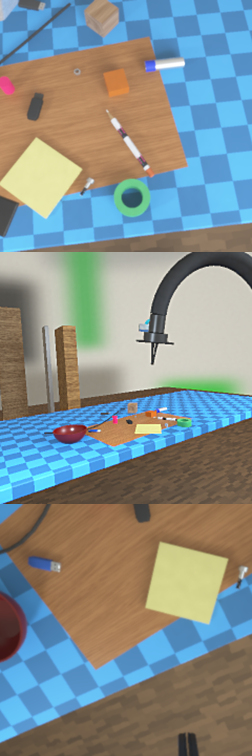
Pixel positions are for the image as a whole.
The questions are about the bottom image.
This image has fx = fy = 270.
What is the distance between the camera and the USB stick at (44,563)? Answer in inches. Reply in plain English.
Along the camera's viewing axis, the USB stick at (44,563) is 15 in out.
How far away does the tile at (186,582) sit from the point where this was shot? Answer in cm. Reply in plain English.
The z-distance from the camera to the tile at (186,582) is 34 cm.
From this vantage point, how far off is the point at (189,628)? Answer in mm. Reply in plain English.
The camera sees the point at (189,628) at a depth of 360 mm.
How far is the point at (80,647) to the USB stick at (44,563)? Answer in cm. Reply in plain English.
The USB stick at (44,563) lies at a distance from the point at (80,647) of about 13 cm.
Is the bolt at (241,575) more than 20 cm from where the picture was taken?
yes
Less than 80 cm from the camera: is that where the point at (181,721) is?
no
